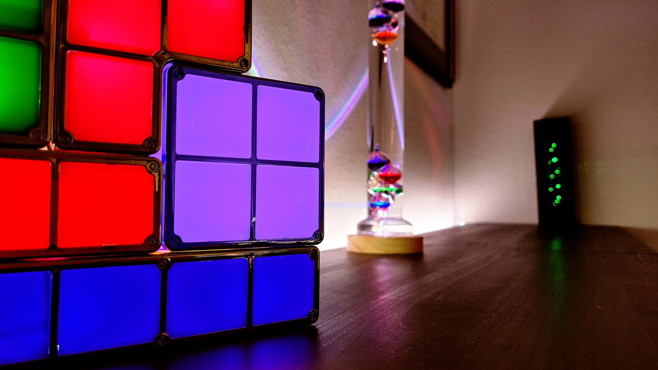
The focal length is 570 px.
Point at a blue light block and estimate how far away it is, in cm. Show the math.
Position in the image: (108, 308)
Endpoints: (58, 327), (158, 290)
Size in the image = sqrt((158 - 58)**2 + (327 - 290)**2) = 107 px
Actual size ~ 4.4 cm
Depth = focal length * actual size / size in the image = 570 * 4.4 / 107 = 23.4 cm
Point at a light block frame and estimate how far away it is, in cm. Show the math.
Position in the image: (252, 161)
Endpoints: (208, 70), (258, 247)
Size in the image = sqrt((258 - 208)**2 + (247 - 70)**2) = 184 px
Actual size ~ 8.3 cm
Depth = focal length * actual size / size in the image = 570 * 8.3 / 184 = 25.7 cm
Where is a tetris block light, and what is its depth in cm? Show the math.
Position in the image: (242, 161)
Endpoints: (223, 74), (259, 245)
Size in the image = sqrt((259 - 223)**2 + (245 - 74)**2) = 175 px
Actual size ~ 8.4 cm
Depth = focal length * actual size / size in the image = 570 * 8.4 / 175 = 27.4 cm
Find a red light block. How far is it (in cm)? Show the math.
Position in the image: (108, 99)
Endpoints: (66, 59), (148, 136)
Size in the image = sqrt((148 - 66)**2 + (136 - 59)**2) = 112 px
Actual size ~ 4.8 cm
Depth = focal length * actual size / size in the image = 570 * 4.8 / 112 = 24.4 cm
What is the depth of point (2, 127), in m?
0.221
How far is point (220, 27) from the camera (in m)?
0.271
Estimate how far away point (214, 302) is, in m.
0.259
